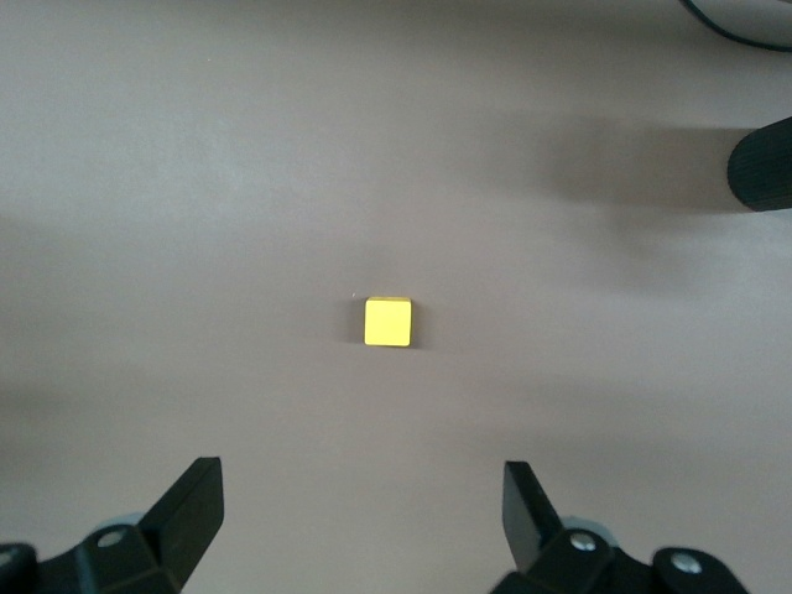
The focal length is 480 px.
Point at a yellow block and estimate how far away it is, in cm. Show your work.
Location: (389, 314)
Edge pixels: (387, 346), (389, 297)
Apparent size = √((389 − 387)² + (346 − 297)²) = 49 px
Actual size ≈ 5.3 cm
Distance = focal length × actual size ÷ apparent size = 480 × 5.3 ÷ 49 = 51.9 cm
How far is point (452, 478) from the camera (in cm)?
59.4
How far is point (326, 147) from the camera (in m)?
0.559
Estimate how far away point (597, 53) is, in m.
0.545
